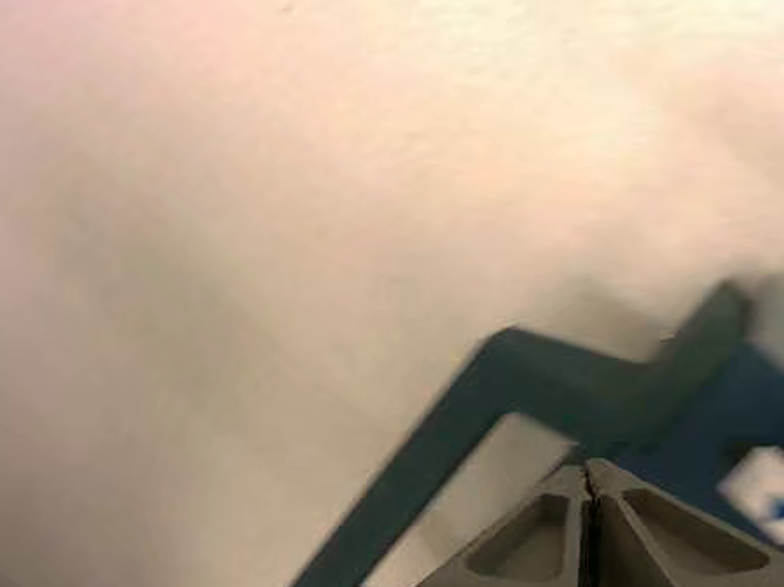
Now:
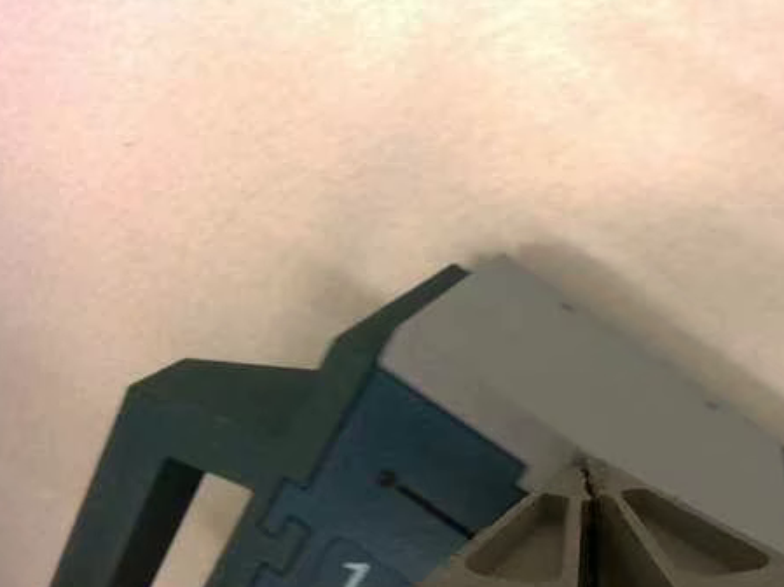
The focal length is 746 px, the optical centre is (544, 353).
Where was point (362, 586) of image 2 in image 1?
hidden
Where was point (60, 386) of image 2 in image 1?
[282, 355]
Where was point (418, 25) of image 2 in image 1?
[721, 63]
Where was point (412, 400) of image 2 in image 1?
[779, 374]
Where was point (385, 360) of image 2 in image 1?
[749, 333]
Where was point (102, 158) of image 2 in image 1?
[384, 147]
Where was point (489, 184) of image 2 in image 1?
[762, 210]
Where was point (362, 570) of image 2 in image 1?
hidden
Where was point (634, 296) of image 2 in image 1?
out of view
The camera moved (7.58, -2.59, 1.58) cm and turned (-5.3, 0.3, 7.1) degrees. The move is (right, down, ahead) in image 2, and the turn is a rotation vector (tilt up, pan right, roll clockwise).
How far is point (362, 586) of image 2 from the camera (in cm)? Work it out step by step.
Match in image 1: hidden, so can't triangulate
Estimated depth ≈ 16.4 cm
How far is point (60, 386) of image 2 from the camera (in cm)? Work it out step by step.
Match in image 1: (282, 355)
Lens distortion: small
With the camera's turn undone = (282, 355) rotated by (5.3, -0.3, -7.1) degrees = (275, 319)
Shift in x = 275 - 60 = 215 px
Pixels from centre = 275 - 544 = -269 px
Depth = (focal length · move right - pixels from centre · move ahead) / shift = (746 · 7.58 - (-269) · 1.58) / 215 = (5654.68 - (-425.02)) / 215 = 6079.7 / 215 = 28.3 cm
